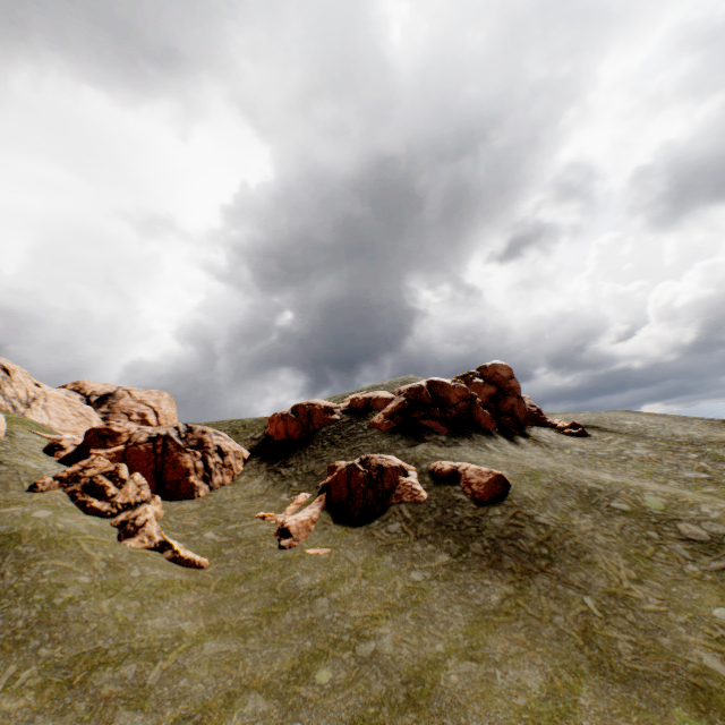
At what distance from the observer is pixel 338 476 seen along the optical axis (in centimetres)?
2625

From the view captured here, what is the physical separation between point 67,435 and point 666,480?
48.1 metres

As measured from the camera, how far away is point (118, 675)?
38.6ft

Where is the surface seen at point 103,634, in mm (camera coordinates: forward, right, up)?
(13047, -9316, -9806)

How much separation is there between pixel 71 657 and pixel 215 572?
6.65 m

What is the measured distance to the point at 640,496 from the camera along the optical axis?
75.2 feet

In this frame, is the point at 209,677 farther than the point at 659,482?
No

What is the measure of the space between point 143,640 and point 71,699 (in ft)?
7.97

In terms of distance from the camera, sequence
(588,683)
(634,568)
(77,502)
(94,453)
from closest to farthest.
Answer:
(588,683) < (634,568) < (77,502) < (94,453)

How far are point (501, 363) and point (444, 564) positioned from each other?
2850 cm

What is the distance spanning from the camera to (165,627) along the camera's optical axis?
14008 millimetres

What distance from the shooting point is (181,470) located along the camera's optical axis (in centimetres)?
2809

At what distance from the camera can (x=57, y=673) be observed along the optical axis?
37.6ft

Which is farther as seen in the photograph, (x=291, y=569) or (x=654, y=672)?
(x=291, y=569)

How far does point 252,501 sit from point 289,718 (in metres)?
17.3

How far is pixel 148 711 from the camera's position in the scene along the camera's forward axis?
35.8 ft

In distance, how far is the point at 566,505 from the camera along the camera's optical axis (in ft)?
70.5

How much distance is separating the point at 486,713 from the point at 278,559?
11916 mm

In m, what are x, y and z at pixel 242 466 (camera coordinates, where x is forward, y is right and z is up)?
(33.38, -11.00, -9.54)

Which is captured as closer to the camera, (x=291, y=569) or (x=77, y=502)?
(x=291, y=569)

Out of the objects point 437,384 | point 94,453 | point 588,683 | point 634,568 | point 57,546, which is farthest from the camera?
point 437,384

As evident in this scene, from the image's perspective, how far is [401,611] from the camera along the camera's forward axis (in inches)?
614

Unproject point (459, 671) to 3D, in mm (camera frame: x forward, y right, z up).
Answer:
(12570, 3359, -10704)
